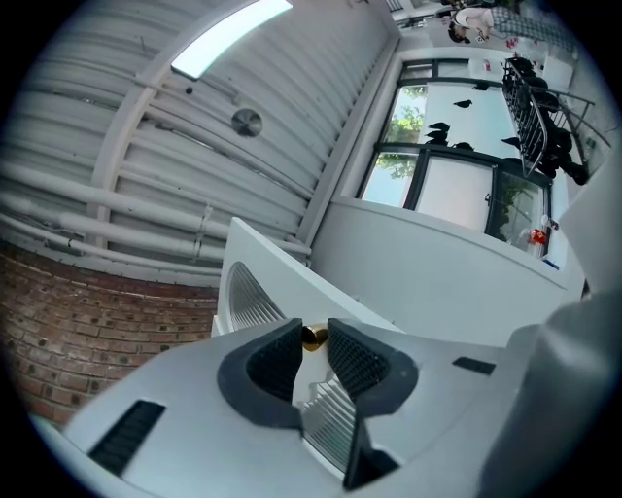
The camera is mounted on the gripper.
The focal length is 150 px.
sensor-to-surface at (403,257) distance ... 1080 mm
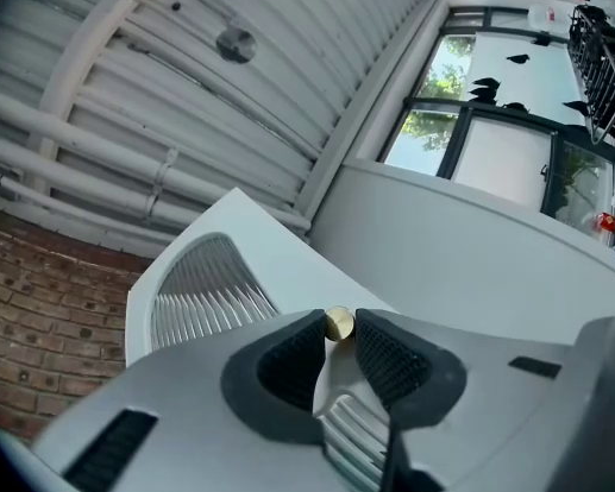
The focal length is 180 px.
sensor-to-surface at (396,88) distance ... 1245 mm
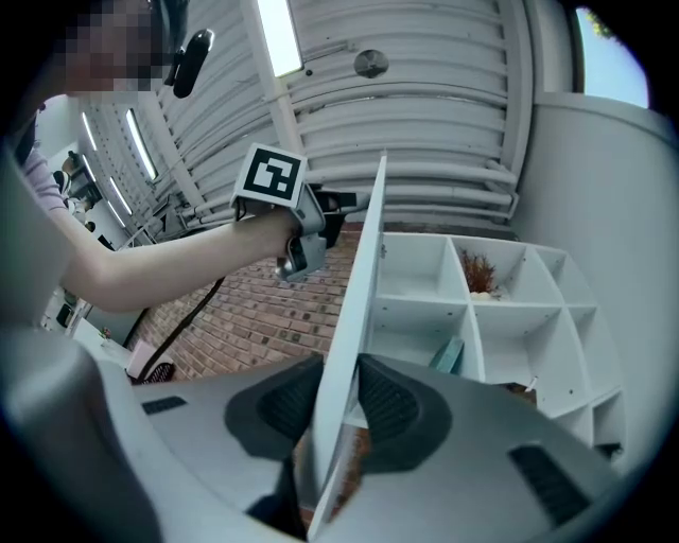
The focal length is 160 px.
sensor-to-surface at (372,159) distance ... 1233 mm
